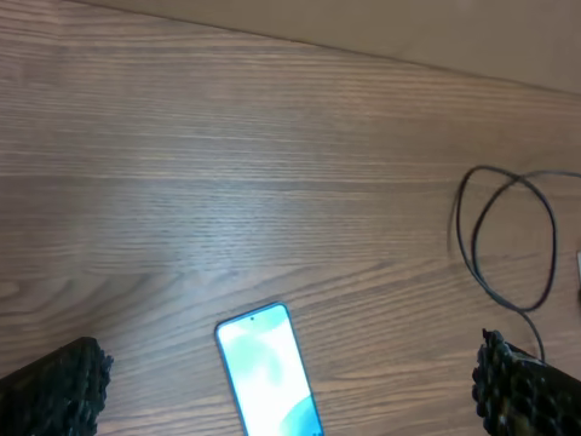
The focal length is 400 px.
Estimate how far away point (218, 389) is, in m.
0.378
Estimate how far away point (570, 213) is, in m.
0.613
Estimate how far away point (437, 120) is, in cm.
52.4
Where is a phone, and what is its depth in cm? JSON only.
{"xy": [268, 382], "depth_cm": 38.7}
